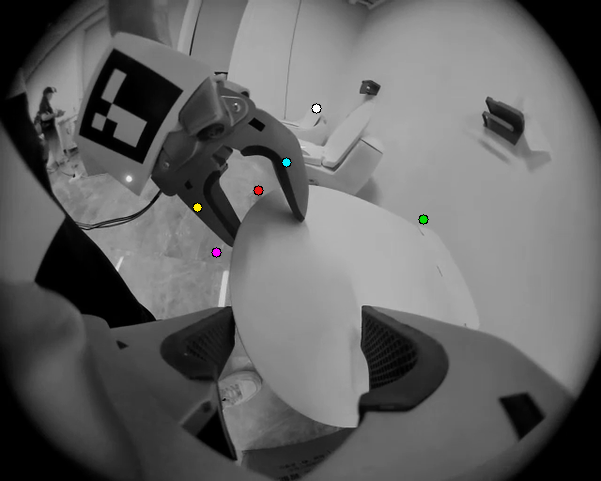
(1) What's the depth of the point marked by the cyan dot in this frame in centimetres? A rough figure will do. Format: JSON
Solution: {"estimate_cm": 12}
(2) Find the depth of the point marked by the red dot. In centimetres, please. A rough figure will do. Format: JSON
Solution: {"estimate_cm": 104}
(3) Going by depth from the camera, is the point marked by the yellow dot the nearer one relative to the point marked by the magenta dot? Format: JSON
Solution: {"estimate": true}
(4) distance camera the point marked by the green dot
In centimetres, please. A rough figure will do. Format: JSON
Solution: {"estimate_cm": 57}
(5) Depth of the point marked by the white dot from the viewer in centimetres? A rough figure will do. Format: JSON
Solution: {"estimate_cm": 129}
